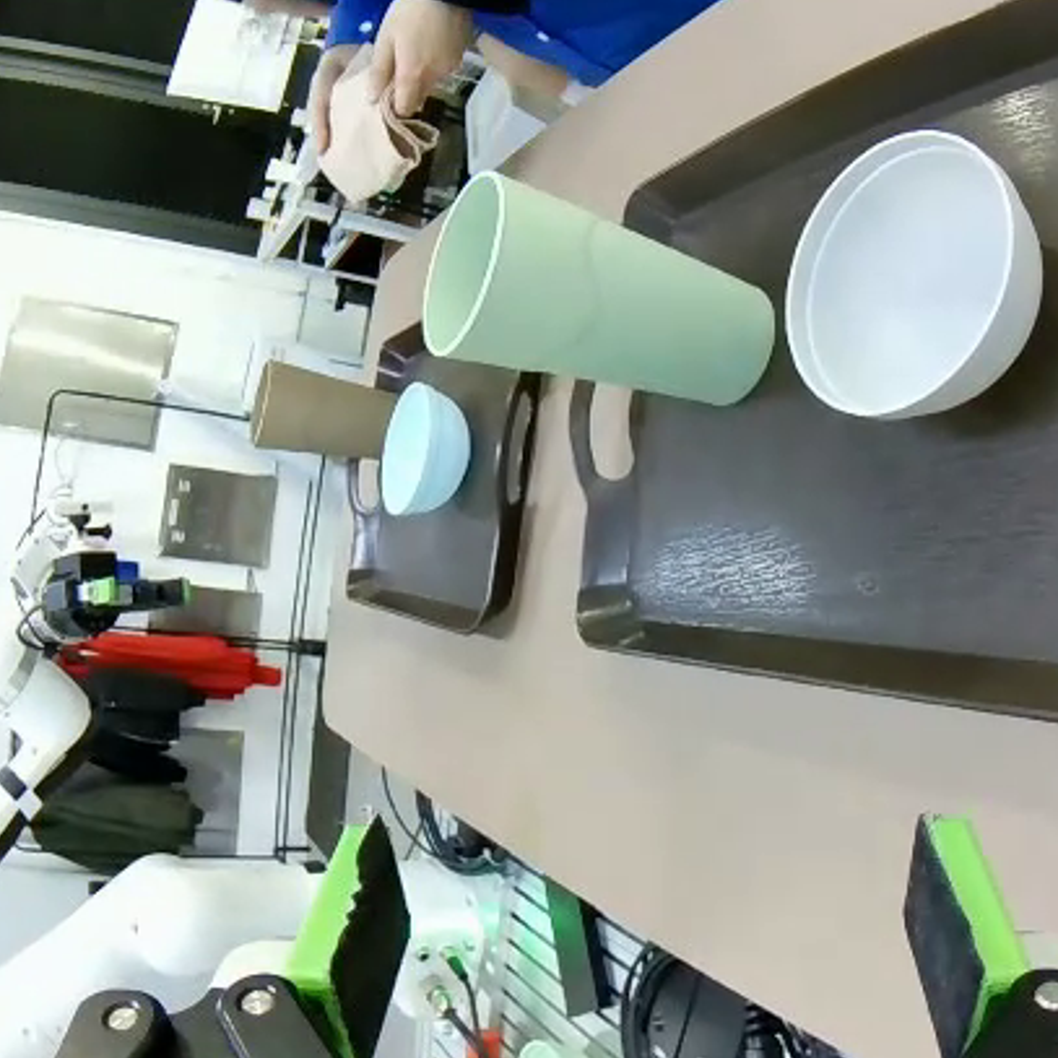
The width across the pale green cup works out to 2.8 inches.
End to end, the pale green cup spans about 6.9 inches.
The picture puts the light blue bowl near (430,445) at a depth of 28.5 inches.
